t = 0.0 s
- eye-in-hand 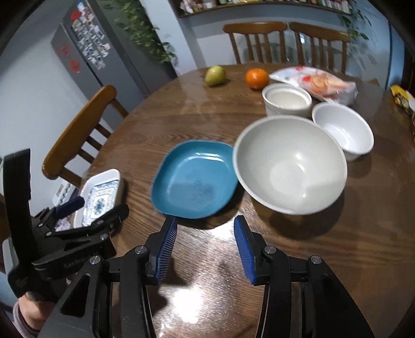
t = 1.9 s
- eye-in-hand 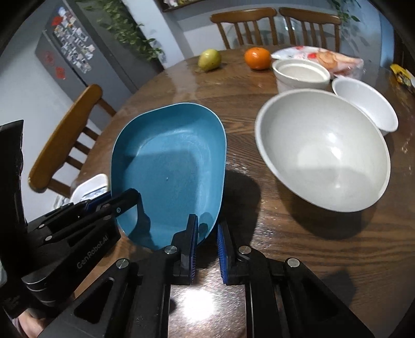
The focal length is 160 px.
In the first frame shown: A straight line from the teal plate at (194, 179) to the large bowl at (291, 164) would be 5.9 in long.
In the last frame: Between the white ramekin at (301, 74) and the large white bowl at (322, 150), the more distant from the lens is the white ramekin.
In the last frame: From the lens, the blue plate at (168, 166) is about 6.2 in away.
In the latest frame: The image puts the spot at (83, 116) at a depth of 16.7 in.
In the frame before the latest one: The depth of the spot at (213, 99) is 14.9 in.
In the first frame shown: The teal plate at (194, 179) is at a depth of 9.9 in.
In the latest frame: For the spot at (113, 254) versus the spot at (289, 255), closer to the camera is the spot at (289, 255).
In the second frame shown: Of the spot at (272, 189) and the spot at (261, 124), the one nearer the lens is the spot at (261, 124).
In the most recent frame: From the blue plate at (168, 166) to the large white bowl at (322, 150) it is 6.9 in.
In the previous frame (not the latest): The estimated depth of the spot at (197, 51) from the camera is 43.0 in.
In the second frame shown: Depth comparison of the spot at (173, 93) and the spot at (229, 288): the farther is the spot at (173, 93).
